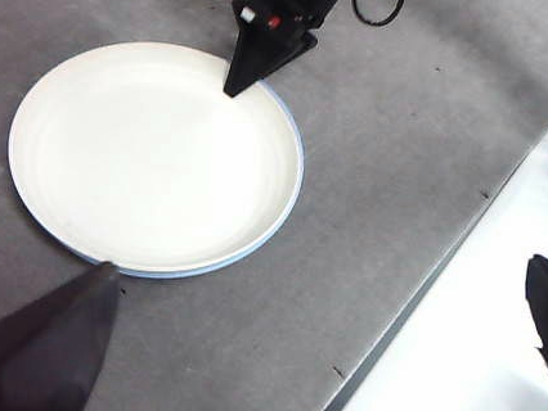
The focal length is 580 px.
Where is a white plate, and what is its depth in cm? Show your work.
Pixel: (148, 153)
Endpoints: (8, 160), (302, 160)
Apparent span = 302 - 8 = 294 px
Real span: about 22.1 cm
Distance from the camera = focal length * real span / apparent span = 580 * 22.1 / 294 = 43.6 cm
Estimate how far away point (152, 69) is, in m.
0.51
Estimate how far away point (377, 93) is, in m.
0.59
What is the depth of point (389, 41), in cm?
64.4
